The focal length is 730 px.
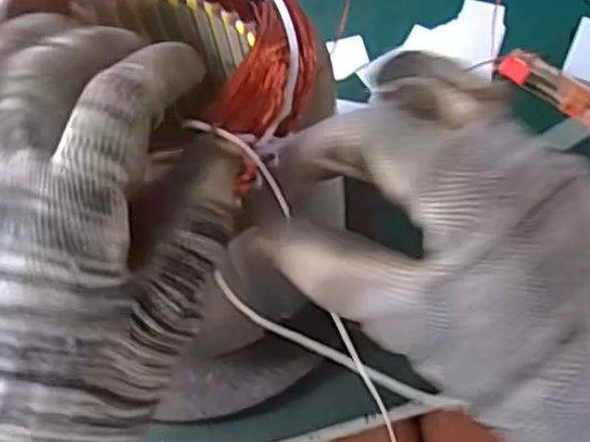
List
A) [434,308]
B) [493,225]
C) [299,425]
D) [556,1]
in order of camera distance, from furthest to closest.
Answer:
[556,1], [299,425], [434,308], [493,225]

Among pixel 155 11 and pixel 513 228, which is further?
pixel 155 11

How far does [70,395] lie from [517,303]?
0.122 meters

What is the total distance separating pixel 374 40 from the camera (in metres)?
0.476

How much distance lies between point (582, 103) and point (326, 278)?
27.8cm

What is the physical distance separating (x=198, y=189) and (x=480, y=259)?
0.088 m

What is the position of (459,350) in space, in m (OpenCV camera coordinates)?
(0.047, 0.037, 0.210)

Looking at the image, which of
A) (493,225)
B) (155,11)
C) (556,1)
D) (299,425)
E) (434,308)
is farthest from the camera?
(556,1)

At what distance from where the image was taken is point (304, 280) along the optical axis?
227 mm

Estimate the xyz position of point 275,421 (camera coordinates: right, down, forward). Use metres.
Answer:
(-0.009, 0.101, 0.382)

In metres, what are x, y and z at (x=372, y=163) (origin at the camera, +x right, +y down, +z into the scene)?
(0.022, -0.017, 0.211)

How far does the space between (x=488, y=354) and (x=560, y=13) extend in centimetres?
33.3

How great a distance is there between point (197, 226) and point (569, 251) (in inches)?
4.31

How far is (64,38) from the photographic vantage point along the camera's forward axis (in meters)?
0.229

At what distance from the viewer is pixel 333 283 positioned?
222mm

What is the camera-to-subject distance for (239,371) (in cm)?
38.1

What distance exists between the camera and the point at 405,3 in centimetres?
48.6

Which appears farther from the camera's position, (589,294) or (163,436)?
(163,436)

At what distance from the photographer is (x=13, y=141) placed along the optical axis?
0.210 meters

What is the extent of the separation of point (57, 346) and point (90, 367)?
0.41 inches

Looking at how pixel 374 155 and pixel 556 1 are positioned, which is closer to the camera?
pixel 374 155

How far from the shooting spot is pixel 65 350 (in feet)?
0.659

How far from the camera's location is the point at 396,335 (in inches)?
8.59
